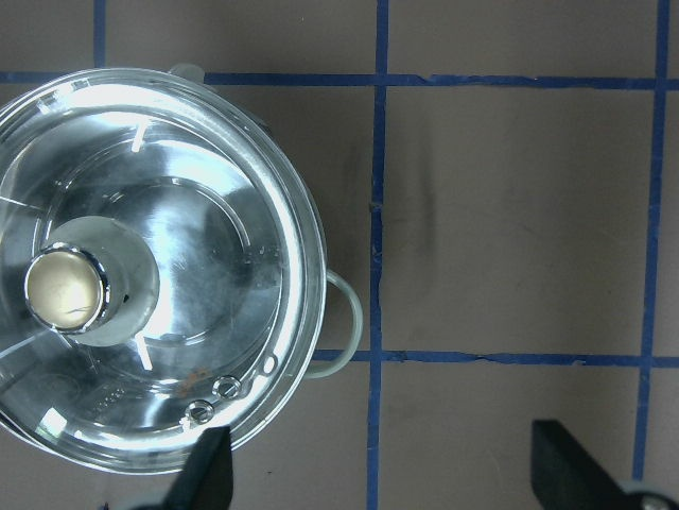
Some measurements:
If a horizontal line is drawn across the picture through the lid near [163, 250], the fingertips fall below it.
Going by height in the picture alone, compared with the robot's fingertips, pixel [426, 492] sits lower.
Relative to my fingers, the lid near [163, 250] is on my left.
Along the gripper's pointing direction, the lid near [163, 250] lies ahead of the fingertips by 8.6 inches.
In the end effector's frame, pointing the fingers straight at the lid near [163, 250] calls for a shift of 5.8 inches left and 1.7 inches up.
